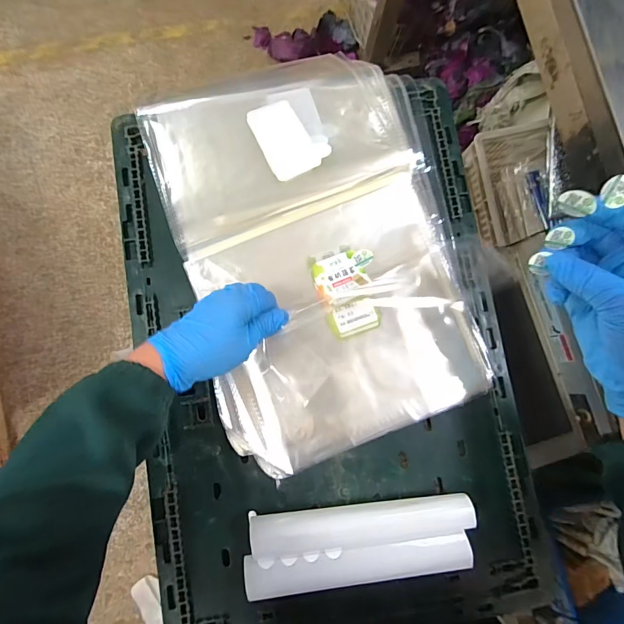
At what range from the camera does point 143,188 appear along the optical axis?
1.433 feet

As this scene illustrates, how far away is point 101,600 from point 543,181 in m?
1.704

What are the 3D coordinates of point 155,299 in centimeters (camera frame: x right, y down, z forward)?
(-17.1, -1.4, 42.6)

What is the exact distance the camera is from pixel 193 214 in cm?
40.9

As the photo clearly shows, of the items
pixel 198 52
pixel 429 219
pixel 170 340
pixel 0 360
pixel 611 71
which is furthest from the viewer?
pixel 198 52

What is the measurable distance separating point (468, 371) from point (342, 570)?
230mm

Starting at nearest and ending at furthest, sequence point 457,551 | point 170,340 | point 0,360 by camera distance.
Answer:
1. point 170,340
2. point 457,551
3. point 0,360

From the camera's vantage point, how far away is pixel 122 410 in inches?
10.85

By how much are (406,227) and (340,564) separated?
343 millimetres

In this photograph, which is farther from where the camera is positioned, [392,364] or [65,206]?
[65,206]

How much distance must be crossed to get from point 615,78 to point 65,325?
1.410 meters

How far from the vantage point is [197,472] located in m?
0.401

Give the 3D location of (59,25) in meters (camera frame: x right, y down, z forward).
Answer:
(-0.891, -1.009, 1.370)

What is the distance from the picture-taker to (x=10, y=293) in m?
1.224

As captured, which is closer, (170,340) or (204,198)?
(170,340)

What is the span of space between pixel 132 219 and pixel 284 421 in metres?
0.279

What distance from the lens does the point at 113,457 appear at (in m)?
0.264

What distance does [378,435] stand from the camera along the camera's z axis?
15.79 inches

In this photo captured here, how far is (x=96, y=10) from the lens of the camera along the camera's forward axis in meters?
1.395

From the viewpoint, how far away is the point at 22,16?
1.362 meters

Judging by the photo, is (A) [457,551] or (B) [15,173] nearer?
(A) [457,551]

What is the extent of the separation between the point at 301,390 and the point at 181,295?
0.168 meters

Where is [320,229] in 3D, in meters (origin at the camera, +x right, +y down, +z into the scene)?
(0.009, -0.091, 0.425)
